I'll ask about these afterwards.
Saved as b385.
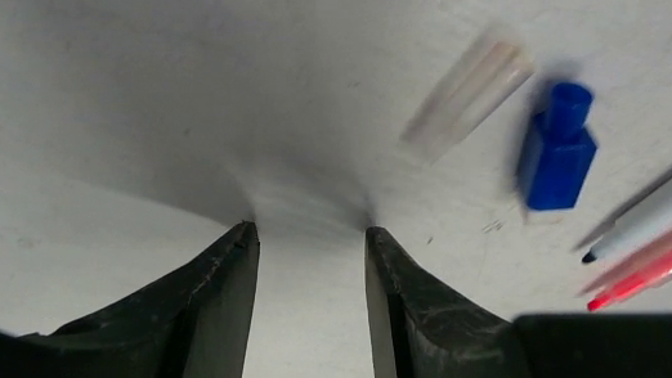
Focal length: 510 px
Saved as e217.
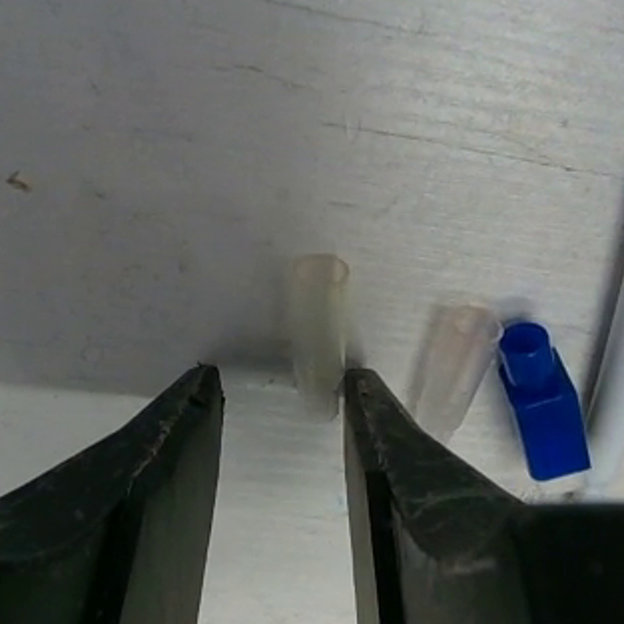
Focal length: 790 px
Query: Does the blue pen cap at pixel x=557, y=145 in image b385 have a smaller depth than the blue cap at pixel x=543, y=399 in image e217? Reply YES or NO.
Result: YES
